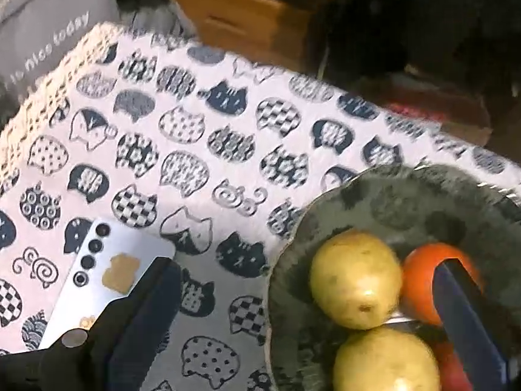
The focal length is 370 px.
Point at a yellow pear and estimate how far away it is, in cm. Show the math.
Pixel: (356, 272)
Edges: (328, 315), (385, 243)
Apparent span = sqrt((385 - 328)^2 + (315 - 243)^2) = 92 px
Actual span: about 6.1 cm
Depth = focal length * actual span / apparent span = 370 * 6.1 / 92 = 24.5 cm
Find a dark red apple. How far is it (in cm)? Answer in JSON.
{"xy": [457, 388], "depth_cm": 19.8}
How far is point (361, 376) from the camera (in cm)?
19.6
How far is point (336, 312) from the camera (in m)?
0.22
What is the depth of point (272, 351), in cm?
22.3
